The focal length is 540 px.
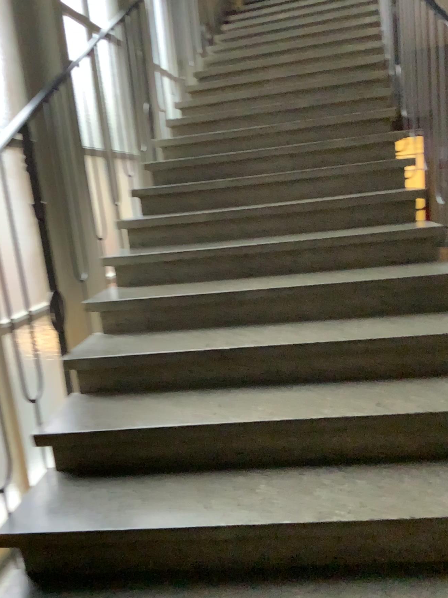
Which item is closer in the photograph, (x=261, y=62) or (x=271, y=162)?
(x=271, y=162)

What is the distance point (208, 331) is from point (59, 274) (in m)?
1.29

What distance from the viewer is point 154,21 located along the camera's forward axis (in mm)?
3936

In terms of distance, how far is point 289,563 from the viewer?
1.53m

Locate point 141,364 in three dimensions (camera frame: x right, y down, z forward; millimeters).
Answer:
(-318, 252, 2083)

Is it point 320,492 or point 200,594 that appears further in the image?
point 320,492

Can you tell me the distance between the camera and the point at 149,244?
2.94 meters

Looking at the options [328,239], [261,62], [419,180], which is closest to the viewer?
[328,239]

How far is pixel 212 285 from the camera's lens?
2.41 meters

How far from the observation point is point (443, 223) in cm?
264

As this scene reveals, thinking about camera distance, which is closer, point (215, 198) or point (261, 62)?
point (215, 198)

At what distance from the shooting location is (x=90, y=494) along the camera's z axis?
1.69 metres

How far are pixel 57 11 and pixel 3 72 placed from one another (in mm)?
486

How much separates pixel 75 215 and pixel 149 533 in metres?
1.93

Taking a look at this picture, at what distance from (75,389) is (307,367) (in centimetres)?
91

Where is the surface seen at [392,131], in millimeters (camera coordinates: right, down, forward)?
(1007, -1002, 3224)

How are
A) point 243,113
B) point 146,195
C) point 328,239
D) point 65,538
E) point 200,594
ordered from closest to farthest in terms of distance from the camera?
point 200,594 < point 65,538 < point 328,239 < point 146,195 < point 243,113

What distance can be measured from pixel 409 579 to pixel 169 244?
1.94 metres

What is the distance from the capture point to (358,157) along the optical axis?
123 inches

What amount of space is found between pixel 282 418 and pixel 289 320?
2.00 feet

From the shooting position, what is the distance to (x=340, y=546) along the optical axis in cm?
150

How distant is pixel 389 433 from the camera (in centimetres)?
173

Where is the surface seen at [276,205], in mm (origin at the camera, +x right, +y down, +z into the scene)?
(291, -511, 2957)
